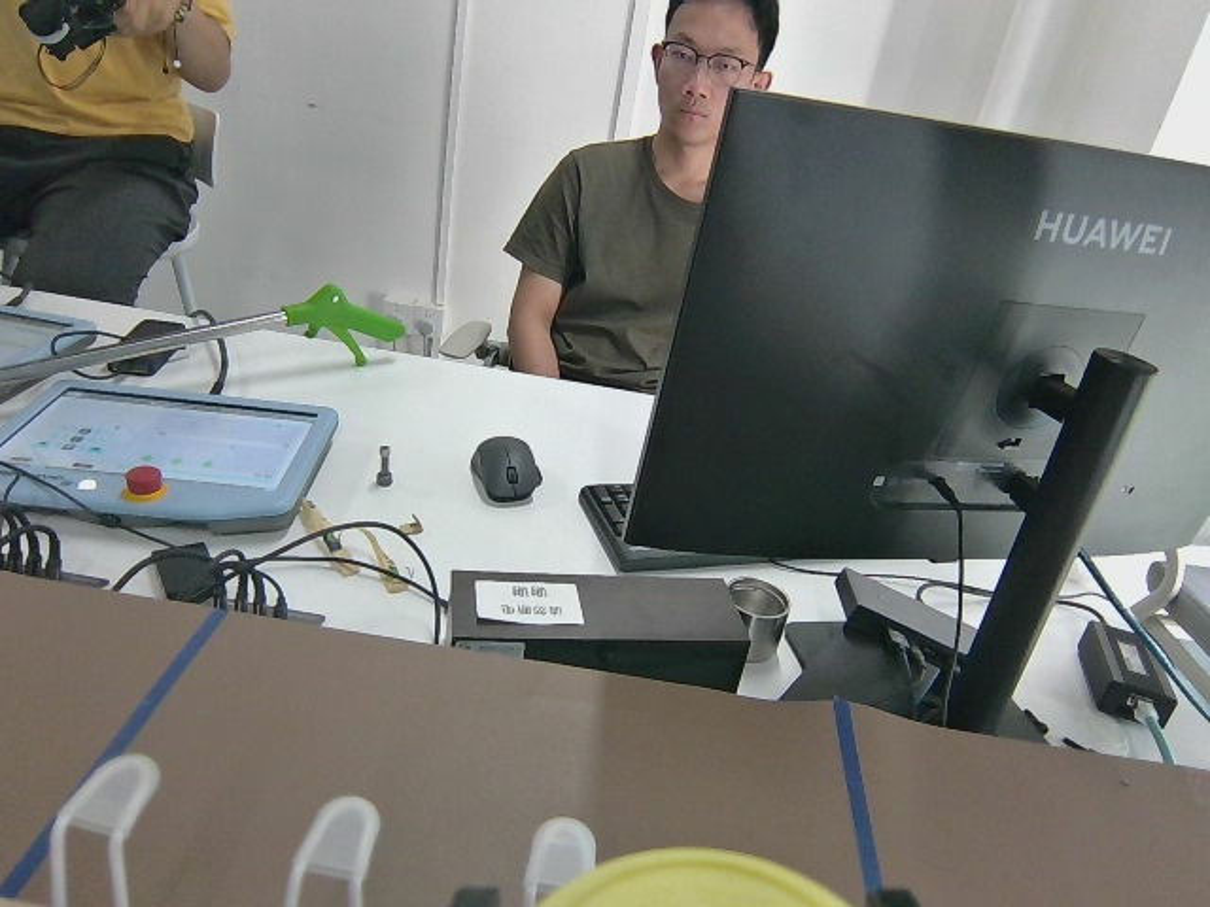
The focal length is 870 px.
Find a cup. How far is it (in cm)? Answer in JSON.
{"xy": [762, 603], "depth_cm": 76.8}
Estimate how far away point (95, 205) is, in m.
1.40
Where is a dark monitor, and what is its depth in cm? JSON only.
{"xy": [897, 269], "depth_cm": 54.3}
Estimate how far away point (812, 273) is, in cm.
53.6
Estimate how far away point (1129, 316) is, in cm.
59.4
